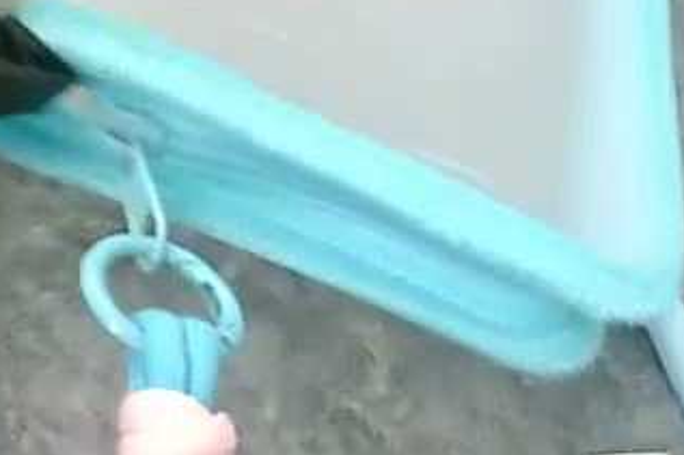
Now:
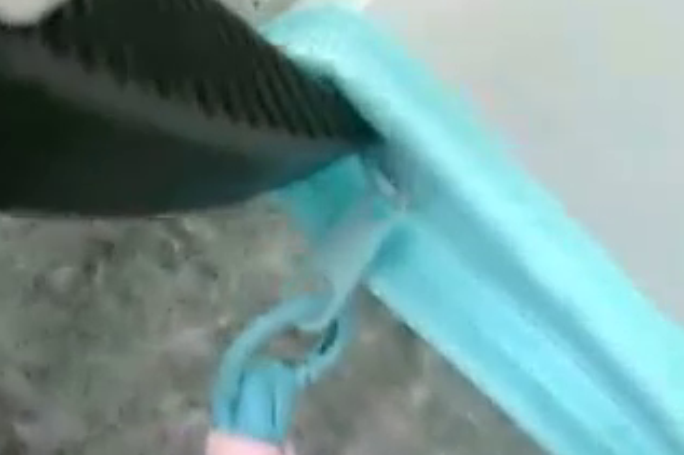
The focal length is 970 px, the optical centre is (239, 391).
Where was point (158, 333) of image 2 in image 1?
[13, 232]
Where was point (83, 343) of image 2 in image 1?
out of view
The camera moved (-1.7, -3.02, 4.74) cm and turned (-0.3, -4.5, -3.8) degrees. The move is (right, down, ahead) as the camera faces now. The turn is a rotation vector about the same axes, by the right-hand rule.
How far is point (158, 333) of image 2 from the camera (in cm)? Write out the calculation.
Same point in image 1: (13, 232)
Lens distortion: small
With the camera's turn undone = (13, 232) rotated by (0.3, 4.5, 3.8) degrees = (103, 217)
Parallax in y = 217 - 333 = -116 px
Pixels from centre = 217 - 391 = -174 px
Depth = (focal length × move down - pixels from centre × move ahead) / parallax = (970 × (-3.02) - (-174) × 4.74) / (-116) = (-2929.4 - (-824.76)) / (-116) = -2104.64 / (-116) = 18.1 cm
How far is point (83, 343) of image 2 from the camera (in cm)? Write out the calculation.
Same point in image 1: out of view, so can't triangulate
Estimated depth ≈ 18.4 cm
